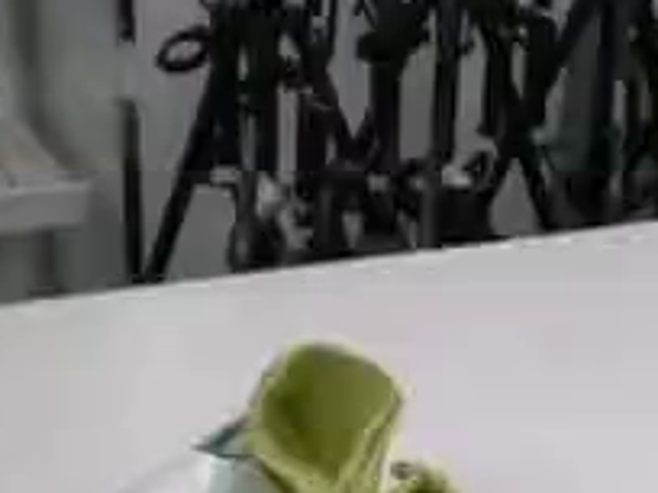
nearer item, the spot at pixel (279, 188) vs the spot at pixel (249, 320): spot at pixel (249, 320)
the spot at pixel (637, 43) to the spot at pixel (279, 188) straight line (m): 0.61
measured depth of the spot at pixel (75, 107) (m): 1.09
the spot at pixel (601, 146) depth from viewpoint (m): 1.49
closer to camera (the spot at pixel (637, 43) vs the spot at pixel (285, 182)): spot at pixel (285, 182)
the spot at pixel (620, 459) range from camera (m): 0.45
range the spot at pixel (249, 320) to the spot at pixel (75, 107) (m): 0.58
